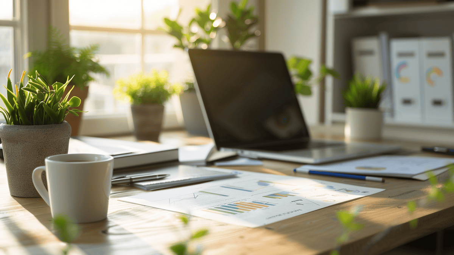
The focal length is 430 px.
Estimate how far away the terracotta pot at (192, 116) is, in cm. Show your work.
Edges: (185, 91), (198, 134)
Actual size across the view ≈ 16.0 cm
Apparent size = √((198 − 185)² + (134 − 91)²) = 45 px
Depth = focal length × actual size / apparent size = 430 × 16.0 / 45 = 152.9 cm
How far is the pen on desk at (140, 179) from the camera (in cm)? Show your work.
Edges: (111, 182), (169, 175)
Actual size across the view ≈ 10.3 cm
Apparent size = √((169 − 111)² + (182 − 175)²) = 58 px
Depth = focal length × actual size / apparent size = 430 × 10.3 / 58 = 76.4 cm
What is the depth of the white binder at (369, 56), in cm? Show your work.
Edges: (376, 36), (380, 82)
Actual size across the view ≈ 20.6 cm
Apparent size = √((380 − 376)² + (82 − 36)²) = 46 px
Depth = focal length × actual size / apparent size = 430 × 20.6 / 46 = 192.6 cm
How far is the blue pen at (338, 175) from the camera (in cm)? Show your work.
Edges: (293, 169), (384, 180)
Actual size across the view ≈ 17.7 cm
Apparent size = √((384 − 293)² + (180 − 169)²) = 92 px
Depth = focal length × actual size / apparent size = 430 × 17.7 / 92 = 82.7 cm
